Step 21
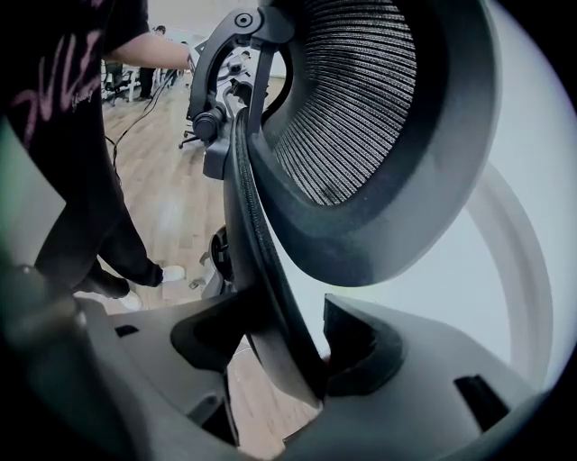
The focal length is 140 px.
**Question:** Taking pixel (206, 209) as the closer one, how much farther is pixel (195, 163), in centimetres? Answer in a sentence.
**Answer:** Along the optical axis, pixel (195, 163) is offset behind pixel (206, 209) by 18.6 centimetres.

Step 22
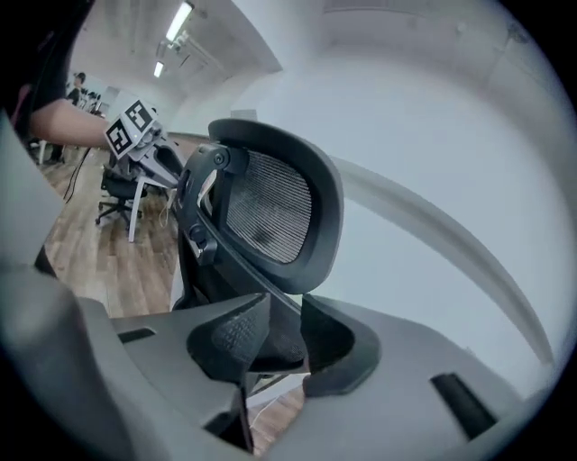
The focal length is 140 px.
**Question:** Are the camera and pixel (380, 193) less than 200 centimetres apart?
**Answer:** yes

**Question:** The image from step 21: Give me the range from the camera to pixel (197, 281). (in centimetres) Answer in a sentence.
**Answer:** Measured from the camera, pixel (197, 281) is 80.3 centimetres away.

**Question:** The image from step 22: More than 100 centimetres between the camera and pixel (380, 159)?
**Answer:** no

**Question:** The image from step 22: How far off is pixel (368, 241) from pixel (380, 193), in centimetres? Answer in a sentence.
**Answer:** The distance from pixel (380, 193) to pixel (368, 241) is 32.4 centimetres.

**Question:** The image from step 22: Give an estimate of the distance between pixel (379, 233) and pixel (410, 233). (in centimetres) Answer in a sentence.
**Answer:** The straight-line distance between pixel (379, 233) and pixel (410, 233) is 20.3 centimetres.

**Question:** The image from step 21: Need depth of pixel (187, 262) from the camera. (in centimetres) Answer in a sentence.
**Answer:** From the look of it, pixel (187, 262) is 82.3 centimetres from the camera.

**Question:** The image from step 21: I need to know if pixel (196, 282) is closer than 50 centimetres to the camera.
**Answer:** no

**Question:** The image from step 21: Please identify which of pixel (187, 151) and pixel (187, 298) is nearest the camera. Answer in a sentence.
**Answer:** Comparing pixel (187, 151) with pixel (187, 298), the nearer to the camera is pixel (187, 298).

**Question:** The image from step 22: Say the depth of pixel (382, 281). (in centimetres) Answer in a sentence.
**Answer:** Pixel (382, 281) lies at roughly 71.4 centimetres from the camera.

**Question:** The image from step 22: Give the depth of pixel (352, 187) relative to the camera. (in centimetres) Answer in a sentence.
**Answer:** The camera's distance to pixel (352, 187) comes out to 84.4 centimetres.

